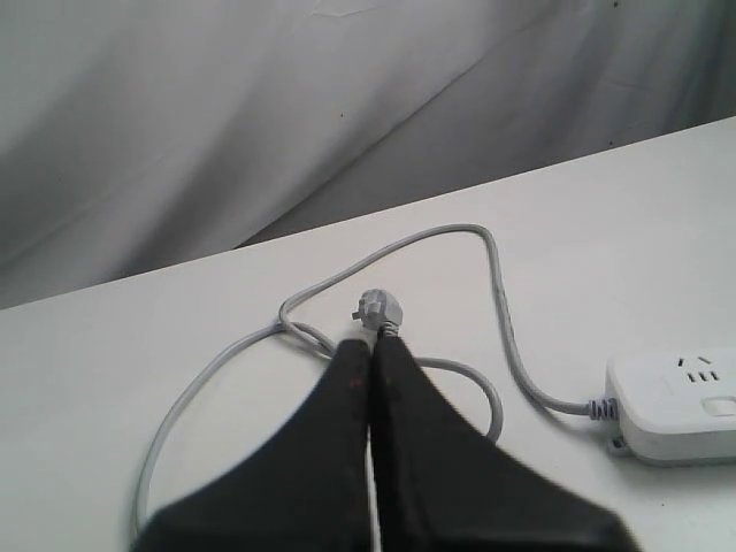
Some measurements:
The camera is separated from the spot at <222, 290> by 60.8 centimeters.
From the lens, the spot at <208, 314> is about 56.7 centimeters away.
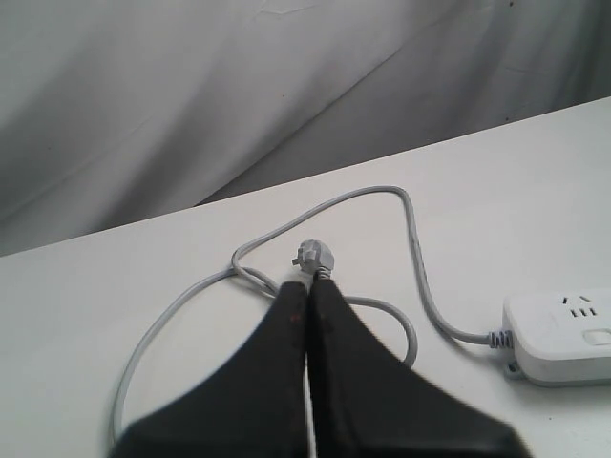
The camera is separated from the spot at <55, 39> by 78.9 centimeters.
From the lens, the spot at <326, 394> is about 8.0 centimeters away.
